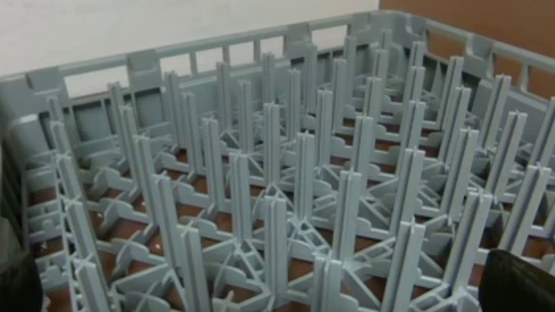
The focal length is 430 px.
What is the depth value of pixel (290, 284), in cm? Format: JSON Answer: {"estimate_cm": 29.2}
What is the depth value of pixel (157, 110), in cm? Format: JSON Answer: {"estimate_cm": 46.0}
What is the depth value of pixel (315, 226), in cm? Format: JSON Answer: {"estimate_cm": 34.4}
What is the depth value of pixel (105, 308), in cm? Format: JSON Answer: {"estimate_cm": 22.1}
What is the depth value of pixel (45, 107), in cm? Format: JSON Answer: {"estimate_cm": 40.5}
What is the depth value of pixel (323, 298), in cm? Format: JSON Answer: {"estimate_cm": 21.8}
